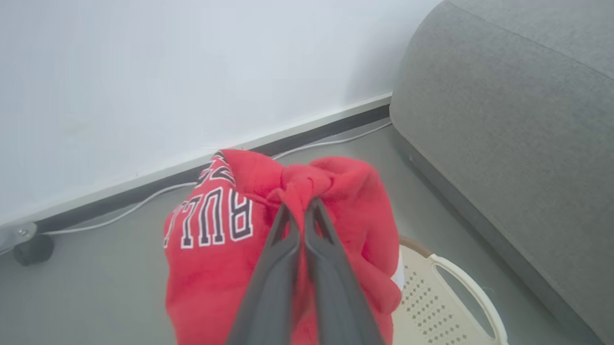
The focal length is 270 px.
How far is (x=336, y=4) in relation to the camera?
0.49 metres

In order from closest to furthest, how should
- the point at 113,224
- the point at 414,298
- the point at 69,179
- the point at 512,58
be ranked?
the point at 512,58 < the point at 414,298 < the point at 69,179 < the point at 113,224

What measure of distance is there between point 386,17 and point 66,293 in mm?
842

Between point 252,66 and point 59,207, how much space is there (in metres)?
0.51

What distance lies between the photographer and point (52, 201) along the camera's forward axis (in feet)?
1.80

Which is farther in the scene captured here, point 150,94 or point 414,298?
point 150,94

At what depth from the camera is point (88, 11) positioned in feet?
1.19

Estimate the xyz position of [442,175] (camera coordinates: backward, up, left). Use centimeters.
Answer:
(-47.5, -0.5, -24.1)

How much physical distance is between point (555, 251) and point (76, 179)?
81.3 centimetres

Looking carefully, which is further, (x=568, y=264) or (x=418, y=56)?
(x=418, y=56)

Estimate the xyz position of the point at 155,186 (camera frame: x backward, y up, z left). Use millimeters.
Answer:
(-619, -32, 348)

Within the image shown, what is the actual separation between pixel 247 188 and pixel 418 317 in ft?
1.33

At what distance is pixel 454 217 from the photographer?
541 mm

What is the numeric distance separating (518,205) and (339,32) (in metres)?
0.43

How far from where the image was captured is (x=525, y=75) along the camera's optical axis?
0.993 ft

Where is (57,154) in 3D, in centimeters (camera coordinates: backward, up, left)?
(-48.5, 3.4, 46.3)

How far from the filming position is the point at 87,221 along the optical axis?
59.9cm

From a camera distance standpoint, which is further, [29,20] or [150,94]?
[150,94]

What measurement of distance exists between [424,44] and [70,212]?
30.73 inches

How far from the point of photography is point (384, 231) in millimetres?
125

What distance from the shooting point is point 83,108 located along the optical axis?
449 mm

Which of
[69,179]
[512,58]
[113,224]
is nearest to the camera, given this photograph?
[512,58]

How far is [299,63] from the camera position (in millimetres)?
552
